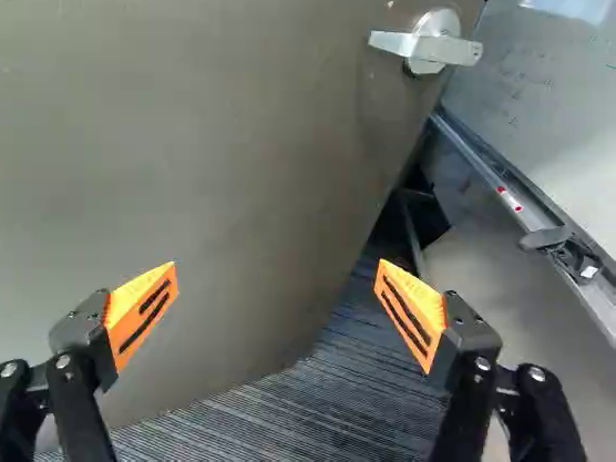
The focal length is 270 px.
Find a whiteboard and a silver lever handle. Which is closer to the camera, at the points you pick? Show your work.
Whiteboard: pixel (539, 96), depth ≈ 83.7 cm
Silver lever handle: pixel (432, 47), depth ≈ 30.8 cm
Comparison: 30.8 < 83.7
Answer: silver lever handle
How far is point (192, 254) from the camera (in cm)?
43.0
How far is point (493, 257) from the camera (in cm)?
103.1
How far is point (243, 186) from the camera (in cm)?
39.0
